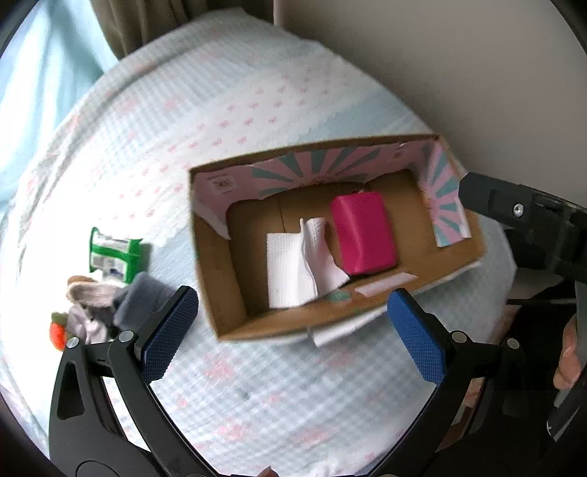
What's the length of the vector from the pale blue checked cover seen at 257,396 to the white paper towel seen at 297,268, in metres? 0.205 m
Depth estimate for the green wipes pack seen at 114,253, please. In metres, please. 0.267 m
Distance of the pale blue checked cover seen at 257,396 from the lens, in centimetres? 25.8 cm
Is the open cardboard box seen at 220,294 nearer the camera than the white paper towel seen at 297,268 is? yes
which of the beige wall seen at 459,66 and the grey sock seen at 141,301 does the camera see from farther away the beige wall
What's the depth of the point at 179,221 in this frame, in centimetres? 31.4 cm
